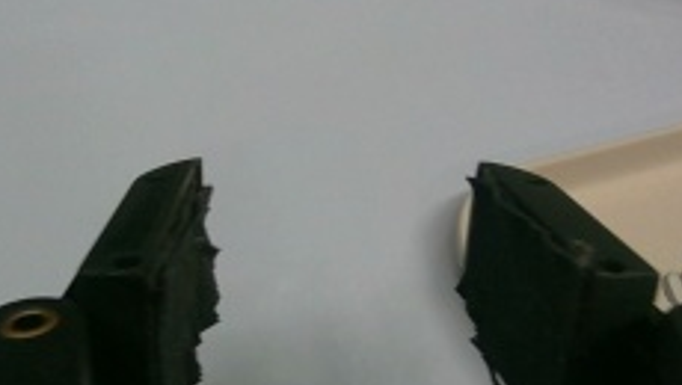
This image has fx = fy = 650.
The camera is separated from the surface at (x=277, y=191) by 8.5 inches.
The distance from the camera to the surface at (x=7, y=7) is 10.6 inches.
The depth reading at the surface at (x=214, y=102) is 9.6 inches.
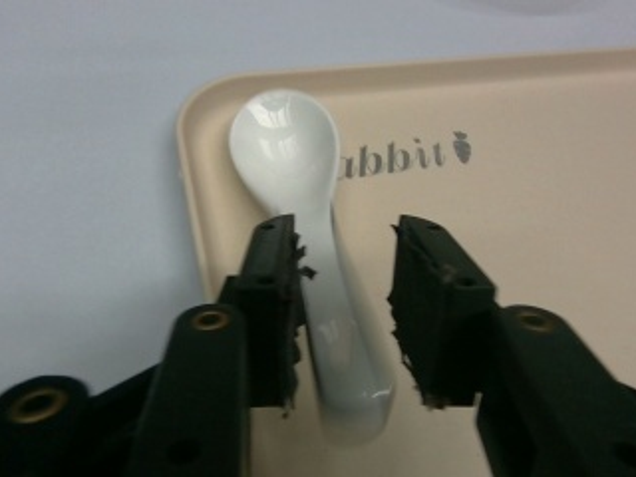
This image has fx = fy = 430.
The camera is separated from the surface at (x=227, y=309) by 2.9 inches.
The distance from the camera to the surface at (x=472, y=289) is 3.0 inches.
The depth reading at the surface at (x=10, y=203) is 6.2 inches.
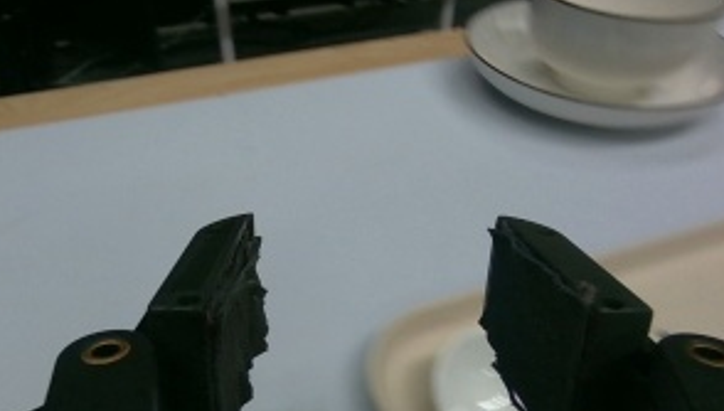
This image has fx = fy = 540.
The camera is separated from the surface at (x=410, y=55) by 19.5 inches.
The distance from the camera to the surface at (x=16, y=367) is 8.1 inches.
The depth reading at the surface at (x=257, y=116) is 14.5 inches.
